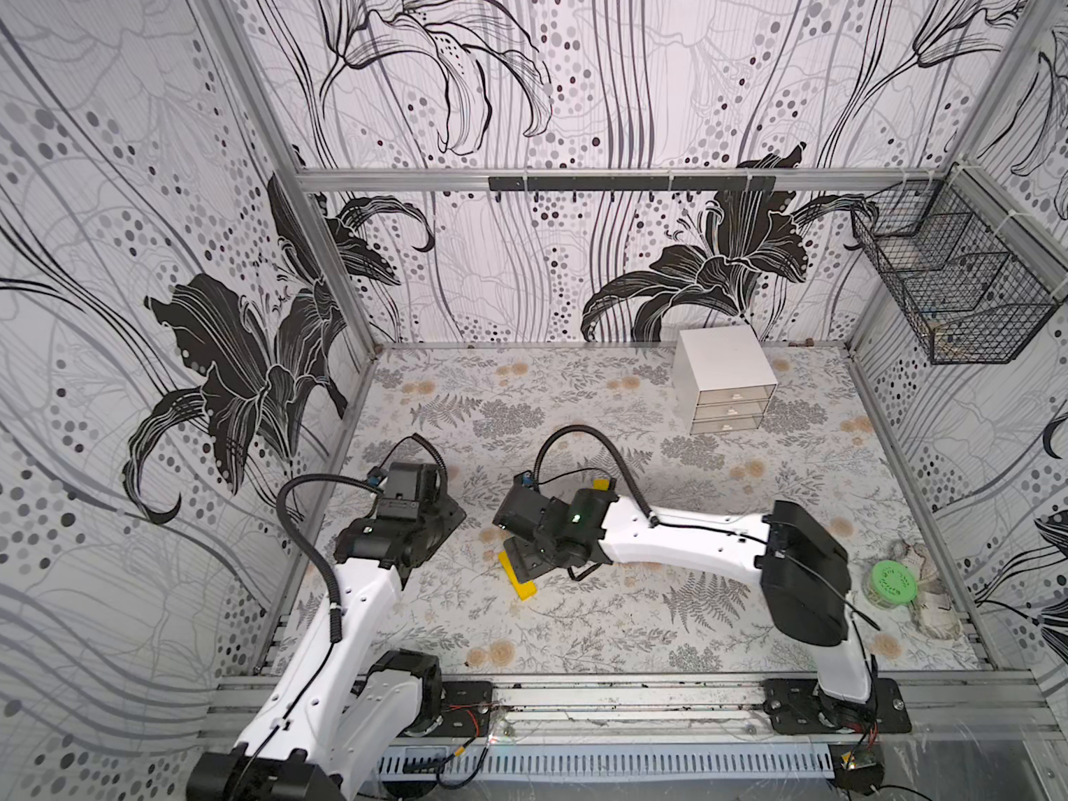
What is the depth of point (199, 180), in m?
0.725
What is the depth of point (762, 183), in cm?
91.6
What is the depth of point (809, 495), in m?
0.982
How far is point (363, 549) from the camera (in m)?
0.545
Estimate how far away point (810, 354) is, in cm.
122.0
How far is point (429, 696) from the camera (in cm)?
67.0
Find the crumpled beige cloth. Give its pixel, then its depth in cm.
(935, 610), 80.8 cm
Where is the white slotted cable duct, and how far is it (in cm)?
(483, 765), 71.2 cm
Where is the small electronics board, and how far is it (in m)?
(859, 769), 0.720 m
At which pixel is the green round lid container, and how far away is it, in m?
(888, 583), 0.821 m
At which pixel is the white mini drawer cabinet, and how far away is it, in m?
(725, 381), 0.978 m
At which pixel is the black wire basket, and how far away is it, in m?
(970, 274), 0.904 m
